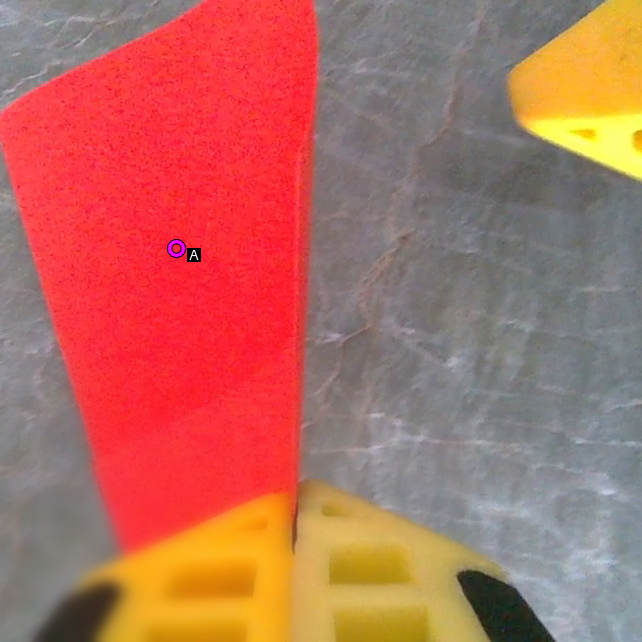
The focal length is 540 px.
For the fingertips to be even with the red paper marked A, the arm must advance 7 cm.
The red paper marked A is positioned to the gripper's left.
